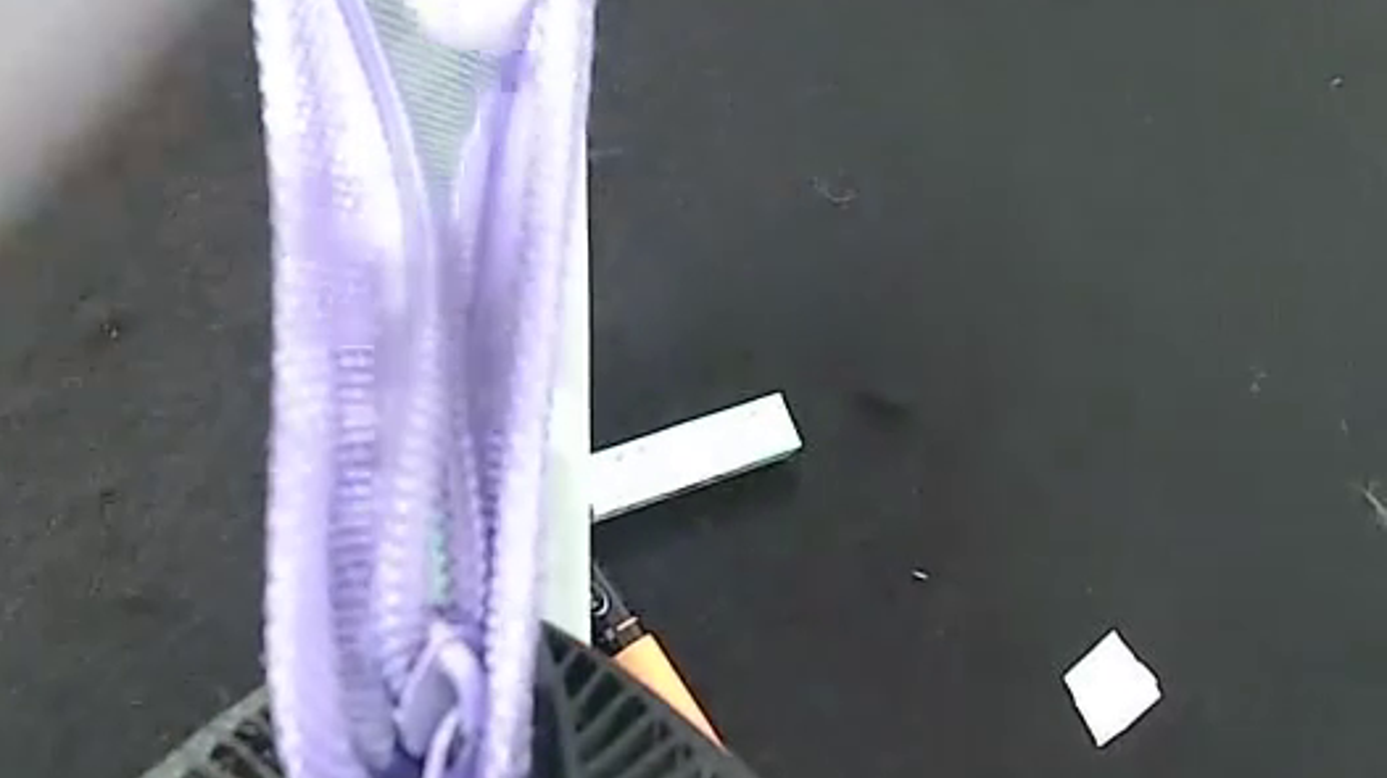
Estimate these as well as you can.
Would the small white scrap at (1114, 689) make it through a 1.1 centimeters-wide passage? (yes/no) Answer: No
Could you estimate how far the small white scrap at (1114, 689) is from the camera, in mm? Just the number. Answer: 317
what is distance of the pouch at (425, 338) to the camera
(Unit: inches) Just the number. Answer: 4.2
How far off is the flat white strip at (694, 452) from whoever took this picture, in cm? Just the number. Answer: 31.0
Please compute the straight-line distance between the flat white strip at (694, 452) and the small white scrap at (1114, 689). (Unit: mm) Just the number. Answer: 128
